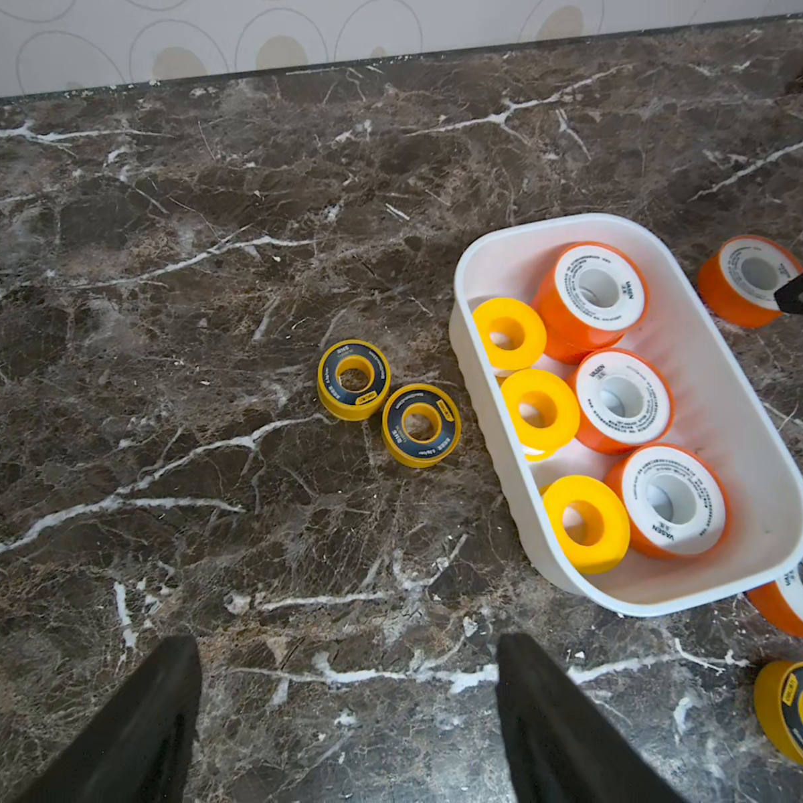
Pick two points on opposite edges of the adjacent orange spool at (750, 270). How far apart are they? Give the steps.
Physical span ≈ 7.8 cm
Edges: (726, 320), (767, 238)
Span in pixels = √((767 - 726)² + (320 - 238)²) = 92 px
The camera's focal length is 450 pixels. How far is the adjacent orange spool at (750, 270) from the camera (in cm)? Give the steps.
Distance = focal length · physical span / span in pixels = 450 · 7.8 / 92 = 38.2 cm
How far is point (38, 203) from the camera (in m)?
0.404
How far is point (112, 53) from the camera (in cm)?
46.3
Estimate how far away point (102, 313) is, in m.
0.366
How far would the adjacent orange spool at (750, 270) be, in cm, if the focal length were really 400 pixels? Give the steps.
Distance = focal length · physical span / span in pixels = 400 · 7.8 / 92 = 33.9 cm
